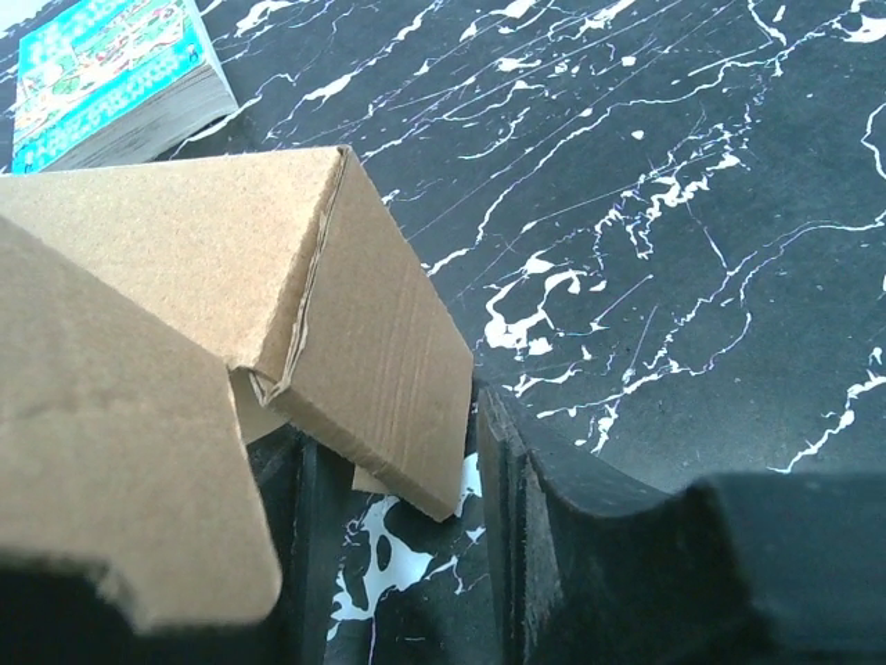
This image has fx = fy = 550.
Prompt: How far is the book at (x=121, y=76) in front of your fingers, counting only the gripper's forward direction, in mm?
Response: About 238 millimetres.

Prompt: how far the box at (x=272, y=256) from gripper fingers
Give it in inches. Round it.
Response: 3 inches in a straight line.

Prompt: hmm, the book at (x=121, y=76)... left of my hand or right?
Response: That's left.

